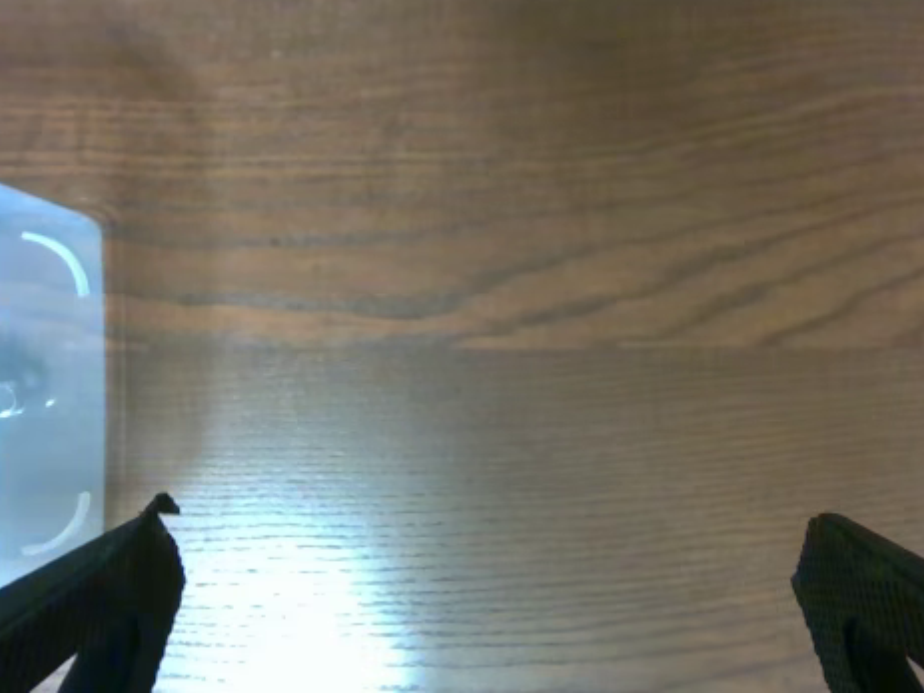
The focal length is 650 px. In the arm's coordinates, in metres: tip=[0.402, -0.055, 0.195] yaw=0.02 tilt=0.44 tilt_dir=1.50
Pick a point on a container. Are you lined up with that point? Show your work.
Container: pixel (34, 290)
Going straight down, the gripper lands at: (465, 411)
Offset right in the picture ≈ -0.196 m
Offset up in the picture ≈ 0.054 m
Picture right, in the arm's axes = (cos(yaw), sin(yaw)) = (cos(0.02), sin(0.02)) = (1.000, 0.020)
Picture up, in the arm's axes = (-sin(yaw), cos(yaw)) = (-0.020, 1.000)
Move = offset right × picture right + offset up × picture up = -0.196 × (1.000, 0.020) + 0.054 × (-0.020, 1.000) = (-0.197, 0.050) m
New position = tip + move = (0.402, -0.055) + (-0.197, 0.050) = (0.205, -0.005) m
Length of the move = √((-0.197)² + 0.050²) = 0.203 m
Lined up (within 0.02 m)? 0.203 ≥ 0.02, so no
